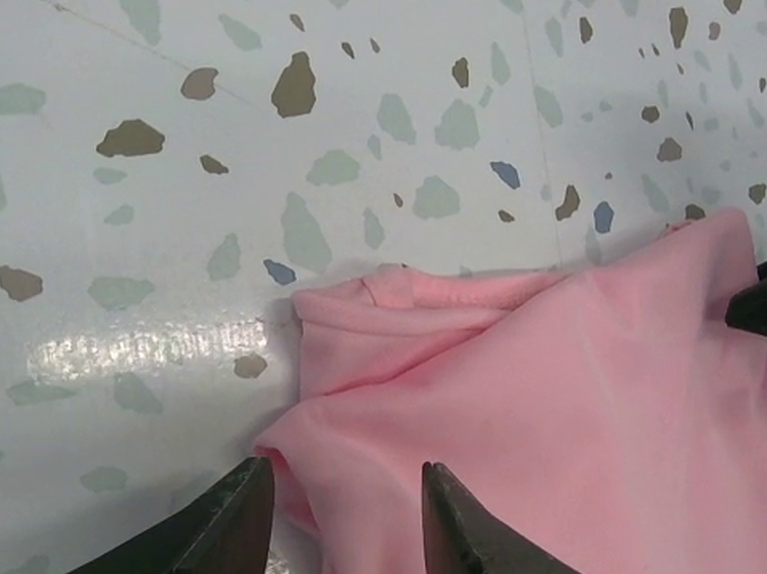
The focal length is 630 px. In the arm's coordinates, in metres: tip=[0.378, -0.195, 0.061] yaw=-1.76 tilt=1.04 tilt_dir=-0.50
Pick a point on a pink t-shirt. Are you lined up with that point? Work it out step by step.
Pink t-shirt: pixel (636, 432)
Going straight down, the gripper lands at: (295, 471)
Error right in the picture ≈ 0.132 m
Error up in the picture ≈ 0.013 m
Picture right, in the arm's axes = (cos(yaw), sin(yaw)) = (cos(-1.76), sin(-1.76)) = (-0.188, -0.982)
Picture up, in the arm's axes = (-sin(yaw), cos(yaw)) = (0.982, -0.188)
Move = error right * picture right + error up * picture up = 0.132 * (-0.188, -0.982) + 0.013 * (0.982, -0.188) = (-0.012, -0.132) m
Target = tip + move = (0.378, -0.195) + (-0.012, -0.132) = (0.366, -0.327) m
Length of the move = sqrt((-0.012)^2 + (-0.132)^2) = 0.133 m
Lined up (within 0.02 m)? 0.133 >= 0.02, so no
